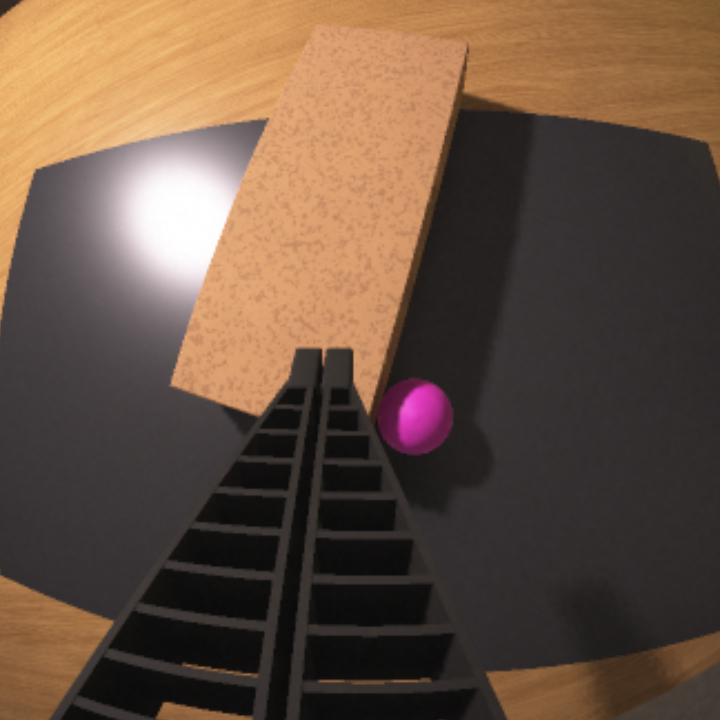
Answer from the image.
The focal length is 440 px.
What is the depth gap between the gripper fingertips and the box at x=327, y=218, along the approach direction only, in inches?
4.6
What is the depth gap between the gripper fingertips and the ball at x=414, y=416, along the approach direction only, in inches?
2.2
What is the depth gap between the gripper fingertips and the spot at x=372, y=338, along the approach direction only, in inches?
2.9
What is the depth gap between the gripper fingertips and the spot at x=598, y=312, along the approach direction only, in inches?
4.6
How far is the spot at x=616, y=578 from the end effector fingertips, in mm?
237
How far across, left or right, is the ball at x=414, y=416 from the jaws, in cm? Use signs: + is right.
+3.7
